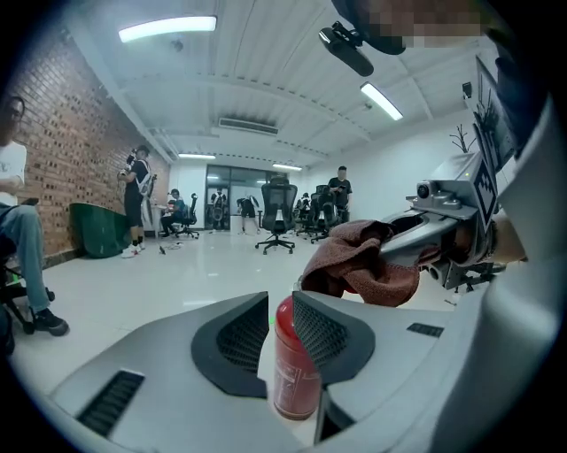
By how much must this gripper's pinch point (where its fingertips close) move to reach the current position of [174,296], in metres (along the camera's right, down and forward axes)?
(-0.713, 0.454, 0.573)

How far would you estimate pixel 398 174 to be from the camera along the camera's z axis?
2432mm

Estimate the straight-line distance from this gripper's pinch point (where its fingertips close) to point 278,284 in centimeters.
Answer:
100.8

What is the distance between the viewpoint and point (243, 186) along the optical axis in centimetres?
512.8

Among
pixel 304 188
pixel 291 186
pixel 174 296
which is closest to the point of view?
pixel 174 296

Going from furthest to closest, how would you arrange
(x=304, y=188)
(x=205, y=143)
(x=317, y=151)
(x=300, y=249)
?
(x=304, y=188) → (x=317, y=151) → (x=205, y=143) → (x=300, y=249)

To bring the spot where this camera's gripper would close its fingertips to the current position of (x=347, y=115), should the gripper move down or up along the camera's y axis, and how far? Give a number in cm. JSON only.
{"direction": "up", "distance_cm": 250.2}

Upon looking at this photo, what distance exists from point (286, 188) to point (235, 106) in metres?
2.385

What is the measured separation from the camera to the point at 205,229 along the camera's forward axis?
4.588 metres

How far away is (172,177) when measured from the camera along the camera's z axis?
3.905m

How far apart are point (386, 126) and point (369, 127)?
44.2 cm

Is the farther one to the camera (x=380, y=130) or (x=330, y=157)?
(x=330, y=157)

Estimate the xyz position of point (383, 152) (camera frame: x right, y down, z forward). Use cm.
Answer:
(267.2, -177.7, 270.7)

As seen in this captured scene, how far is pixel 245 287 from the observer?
0.934 m

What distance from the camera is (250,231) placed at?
4.013 meters

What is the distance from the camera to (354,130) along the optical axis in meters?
2.646

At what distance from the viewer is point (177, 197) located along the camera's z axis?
2.845 meters

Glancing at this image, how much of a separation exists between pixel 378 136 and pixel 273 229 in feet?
12.311

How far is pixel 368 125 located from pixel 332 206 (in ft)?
8.018

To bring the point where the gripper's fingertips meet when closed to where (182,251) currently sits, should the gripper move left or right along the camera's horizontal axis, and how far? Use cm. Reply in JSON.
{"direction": "left", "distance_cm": 148.6}

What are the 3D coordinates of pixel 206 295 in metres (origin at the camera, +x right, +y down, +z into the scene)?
(-0.498, 0.509, 0.782)

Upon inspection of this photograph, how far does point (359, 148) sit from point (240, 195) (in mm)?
4465

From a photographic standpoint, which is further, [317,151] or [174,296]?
[317,151]

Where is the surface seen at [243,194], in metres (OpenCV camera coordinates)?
(-1.446, -1.082, 5.155)

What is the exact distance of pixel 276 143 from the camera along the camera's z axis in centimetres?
382.0

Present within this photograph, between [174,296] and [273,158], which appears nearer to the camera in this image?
[174,296]

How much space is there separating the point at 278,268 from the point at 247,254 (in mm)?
662
